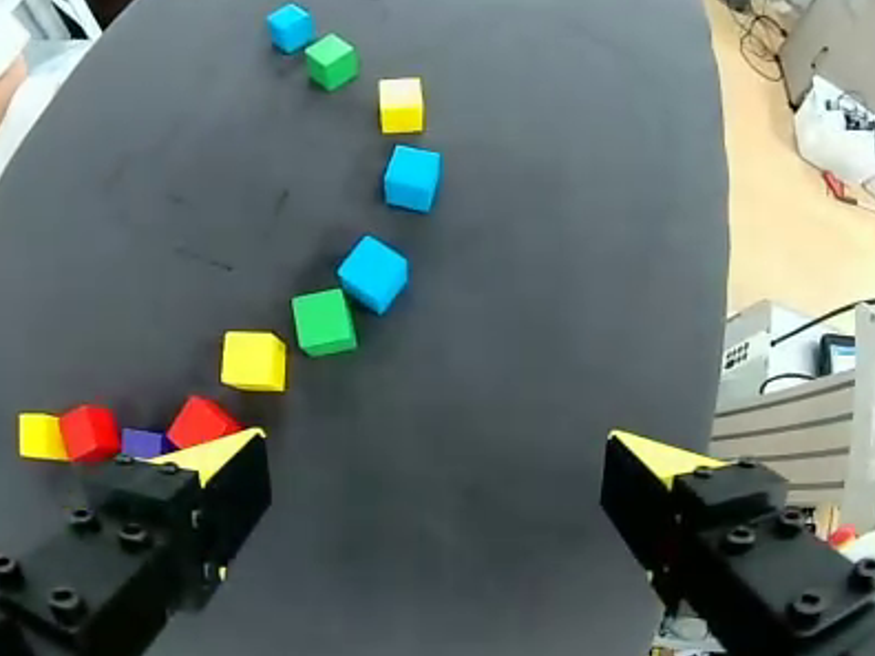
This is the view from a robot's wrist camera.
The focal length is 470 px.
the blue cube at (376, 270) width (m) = 0.035
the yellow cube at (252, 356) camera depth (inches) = 9.7
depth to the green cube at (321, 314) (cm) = 25.7
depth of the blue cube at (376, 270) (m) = 0.267
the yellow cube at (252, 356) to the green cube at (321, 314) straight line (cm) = 4.7
